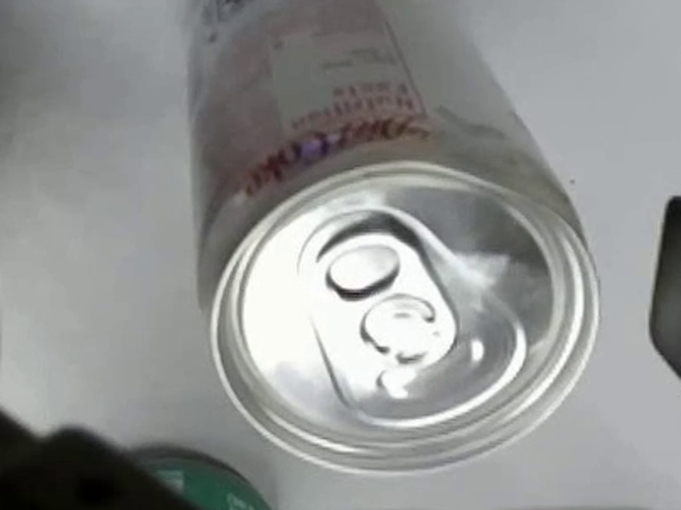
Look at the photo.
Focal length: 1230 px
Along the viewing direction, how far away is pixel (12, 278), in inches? 11.5in.
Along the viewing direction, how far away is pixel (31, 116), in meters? 0.270m.
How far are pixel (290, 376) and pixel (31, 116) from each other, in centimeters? 11.6cm.
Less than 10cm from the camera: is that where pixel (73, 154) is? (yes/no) No.
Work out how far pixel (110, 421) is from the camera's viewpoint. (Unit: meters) 0.317m.
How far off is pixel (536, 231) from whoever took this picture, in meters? 0.177m.
